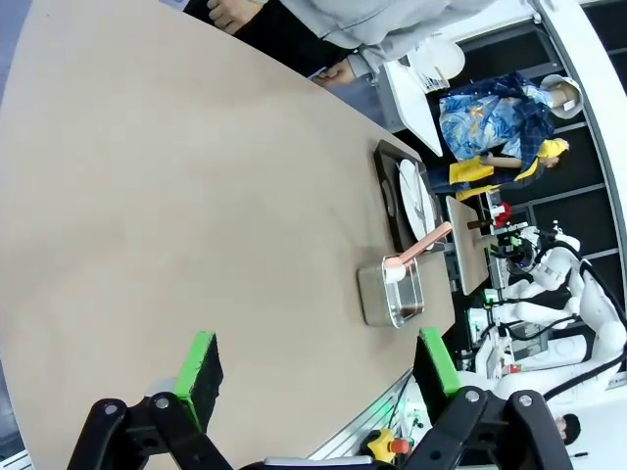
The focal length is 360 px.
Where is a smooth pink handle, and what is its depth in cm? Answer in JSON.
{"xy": [443, 230], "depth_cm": 59.3}
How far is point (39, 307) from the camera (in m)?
0.205
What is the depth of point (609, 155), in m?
3.220
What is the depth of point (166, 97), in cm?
34.5
